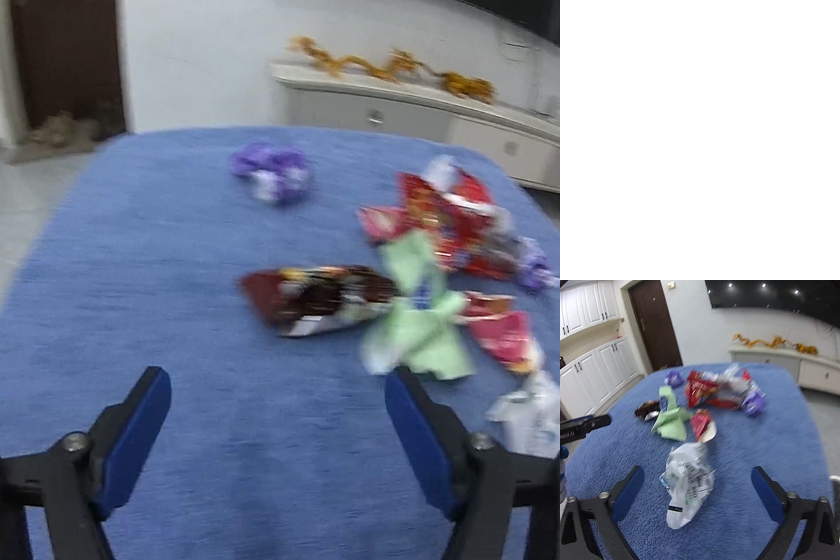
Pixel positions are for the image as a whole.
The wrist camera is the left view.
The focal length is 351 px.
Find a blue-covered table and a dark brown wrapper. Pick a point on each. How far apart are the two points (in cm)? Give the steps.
Blue-covered table: at (170, 291), depth ≈ 24.4 cm
Dark brown wrapper: at (317, 297), depth ≈ 21.7 cm
Gap across the image ≈ 10.3 cm
Depth gap = 24.4 - 21.7 = 2.7 cm
Straight-line distance = sqrt(gap across the image^2 + depth gap^2) = sqrt(10.3^2 + 2.7^2) = 10.6 cm
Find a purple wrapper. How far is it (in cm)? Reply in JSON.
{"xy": [269, 168], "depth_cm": 31.9}
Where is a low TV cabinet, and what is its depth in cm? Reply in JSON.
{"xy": [455, 120], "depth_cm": 109.0}
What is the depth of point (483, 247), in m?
0.258
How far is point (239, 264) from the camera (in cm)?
26.7
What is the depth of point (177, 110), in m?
1.301
